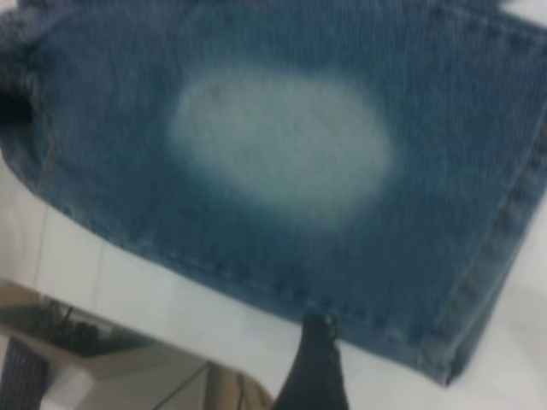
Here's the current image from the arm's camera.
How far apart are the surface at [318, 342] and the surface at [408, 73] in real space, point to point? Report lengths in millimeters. 237
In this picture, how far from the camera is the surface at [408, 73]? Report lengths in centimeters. 30.6
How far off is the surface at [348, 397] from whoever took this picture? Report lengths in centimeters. 31.7
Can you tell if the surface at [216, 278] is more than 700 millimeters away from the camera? no
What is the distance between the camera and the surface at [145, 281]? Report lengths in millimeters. 420
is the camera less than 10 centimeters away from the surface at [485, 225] no
